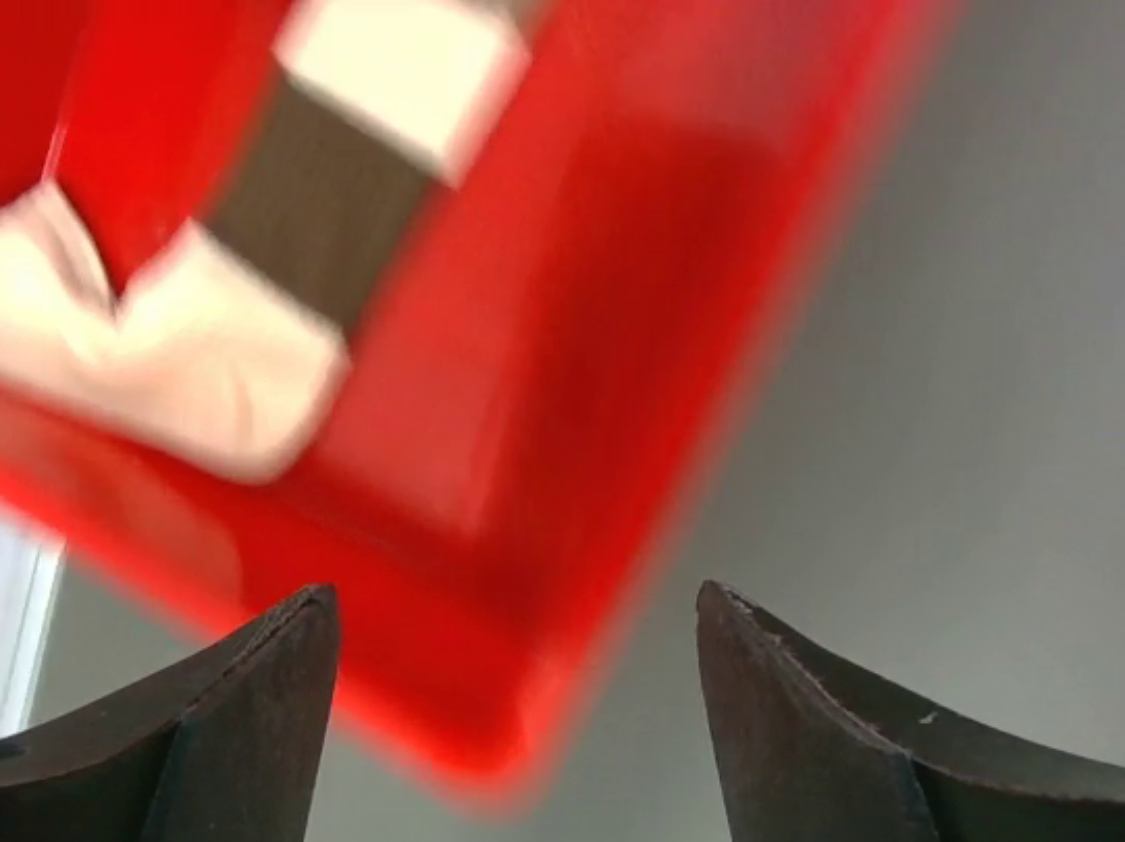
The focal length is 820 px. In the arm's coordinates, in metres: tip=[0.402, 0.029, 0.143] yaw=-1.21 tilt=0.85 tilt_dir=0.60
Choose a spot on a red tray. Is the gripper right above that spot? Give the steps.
Red tray: at (541, 500)
Where the gripper would land: (613, 541)
Offset right in the picture ≈ -0.024 m
Offset up in the picture ≈ 0.013 m
Picture right, in the arm's axes = (cos(yaw), sin(yaw)) = (cos(-1.21), sin(-1.21)) = (0.353, -0.936)
Picture up, in the arm's axes = (-sin(yaw), cos(yaw)) = (0.936, 0.353)
Move = offset right · picture right + offset up · picture up = -0.024 · (0.353, -0.936) + 0.013 · (0.936, 0.353) = (0.004, 0.027) m
Target = tip + move = (0.402, 0.029) + (0.004, 0.027) = (0.406, 0.056) m
Distance to move = √(0.004² + 0.027²) = 0.027 m
Lined up (within 0.02 m)? 0.027 ≥ 0.02, so no
